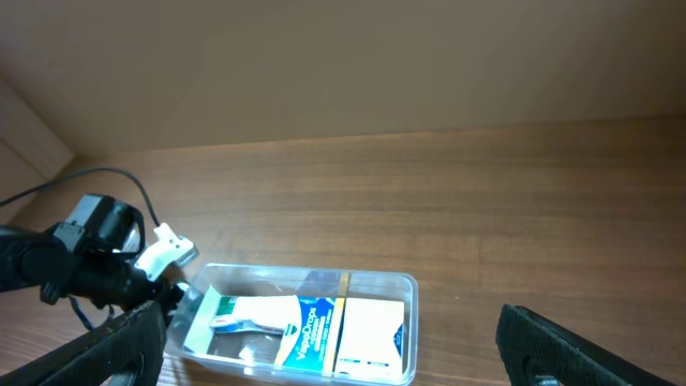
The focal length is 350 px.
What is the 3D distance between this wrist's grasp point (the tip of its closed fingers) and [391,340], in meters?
0.38

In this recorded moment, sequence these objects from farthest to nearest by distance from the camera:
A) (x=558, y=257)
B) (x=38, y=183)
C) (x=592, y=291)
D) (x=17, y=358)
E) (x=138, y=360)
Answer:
1. (x=38, y=183)
2. (x=17, y=358)
3. (x=558, y=257)
4. (x=592, y=291)
5. (x=138, y=360)

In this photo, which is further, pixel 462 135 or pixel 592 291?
pixel 462 135

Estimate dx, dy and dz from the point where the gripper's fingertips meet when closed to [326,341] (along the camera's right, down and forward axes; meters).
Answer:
(-0.018, 0.162, 0.362)

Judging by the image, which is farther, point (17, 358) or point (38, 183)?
point (38, 183)

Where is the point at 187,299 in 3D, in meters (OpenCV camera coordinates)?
(-0.215, 0.152, 0.488)

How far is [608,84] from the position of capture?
0.64 m

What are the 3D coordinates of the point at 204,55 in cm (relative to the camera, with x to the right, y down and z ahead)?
(-28.4, -28.5, 72.4)

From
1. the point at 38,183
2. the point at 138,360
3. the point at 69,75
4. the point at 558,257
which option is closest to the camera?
the point at 138,360

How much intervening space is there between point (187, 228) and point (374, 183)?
1.302 feet

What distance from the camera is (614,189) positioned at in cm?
57.7

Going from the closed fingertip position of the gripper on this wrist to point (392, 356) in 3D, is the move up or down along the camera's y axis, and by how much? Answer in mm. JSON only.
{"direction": "down", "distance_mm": 167}

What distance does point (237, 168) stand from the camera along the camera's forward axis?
827mm

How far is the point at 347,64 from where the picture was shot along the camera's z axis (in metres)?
0.69

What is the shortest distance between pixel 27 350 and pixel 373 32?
817 millimetres

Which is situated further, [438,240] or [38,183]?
[38,183]

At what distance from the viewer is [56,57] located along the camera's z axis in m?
0.79

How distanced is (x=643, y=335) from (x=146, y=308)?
0.56 m

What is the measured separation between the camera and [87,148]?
1.01 meters

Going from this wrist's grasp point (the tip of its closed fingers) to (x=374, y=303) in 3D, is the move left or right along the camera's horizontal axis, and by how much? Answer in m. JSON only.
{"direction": "right", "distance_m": 0.047}

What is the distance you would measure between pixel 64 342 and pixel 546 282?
2.544ft

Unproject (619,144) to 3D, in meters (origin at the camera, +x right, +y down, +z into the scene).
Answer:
(0.522, -0.089, 0.644)

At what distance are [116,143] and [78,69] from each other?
22.9 centimetres

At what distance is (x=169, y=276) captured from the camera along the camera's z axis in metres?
0.52

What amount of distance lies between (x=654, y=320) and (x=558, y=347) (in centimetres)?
51.9

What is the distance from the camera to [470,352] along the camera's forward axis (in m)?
0.45

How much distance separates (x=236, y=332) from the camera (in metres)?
0.53
